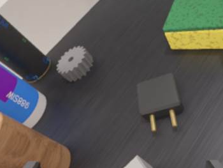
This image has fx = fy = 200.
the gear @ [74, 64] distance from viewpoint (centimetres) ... 28
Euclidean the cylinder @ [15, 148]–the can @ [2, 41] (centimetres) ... 18
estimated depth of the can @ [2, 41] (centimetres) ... 28
